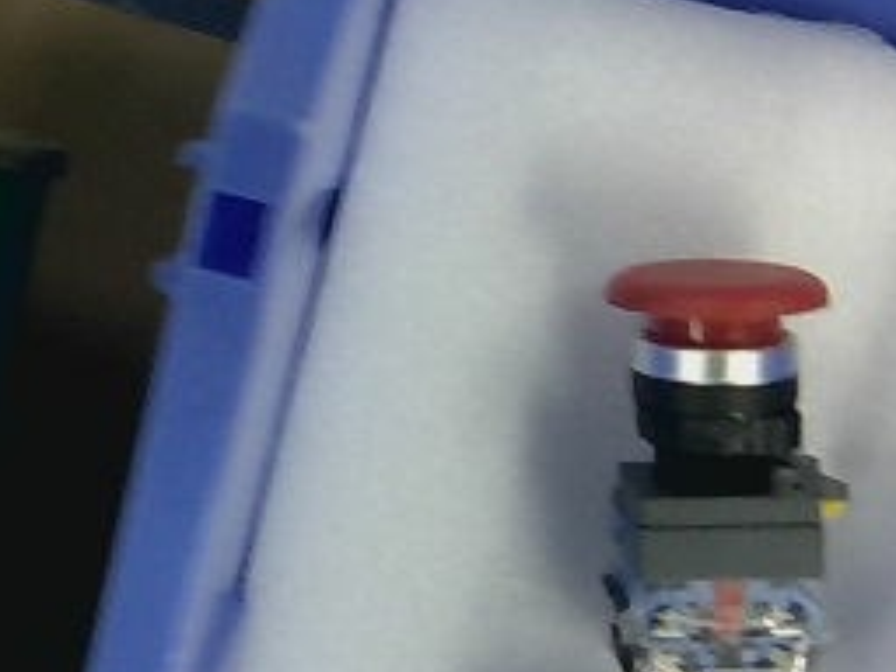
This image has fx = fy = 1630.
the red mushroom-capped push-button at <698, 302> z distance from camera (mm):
277
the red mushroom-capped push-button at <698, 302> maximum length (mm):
37
